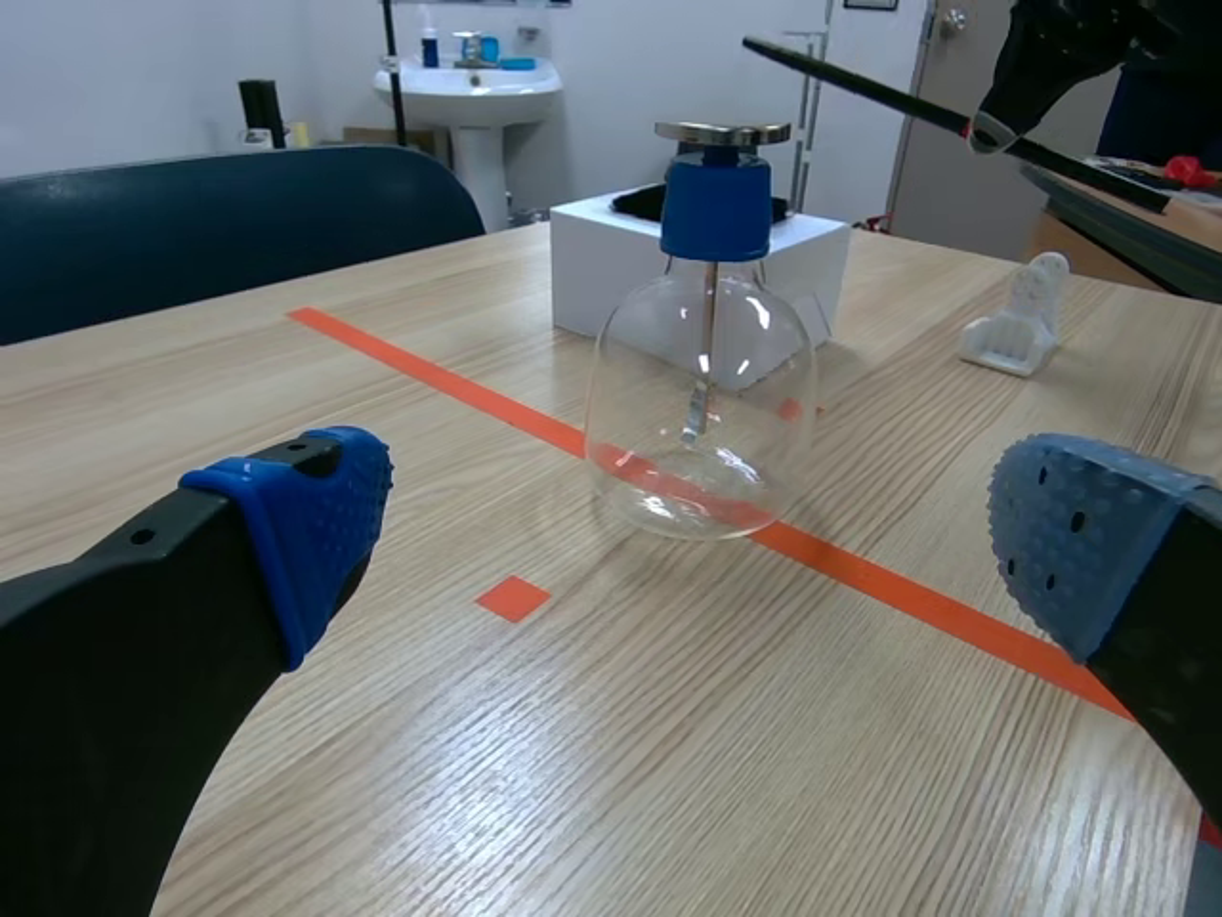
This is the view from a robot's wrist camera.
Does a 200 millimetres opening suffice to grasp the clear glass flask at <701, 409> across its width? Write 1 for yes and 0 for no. 1
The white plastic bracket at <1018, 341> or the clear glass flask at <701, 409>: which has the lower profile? The white plastic bracket
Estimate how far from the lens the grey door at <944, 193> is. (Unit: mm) 2480 millimetres
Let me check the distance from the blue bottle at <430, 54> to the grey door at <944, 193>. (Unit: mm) 1674 millimetres
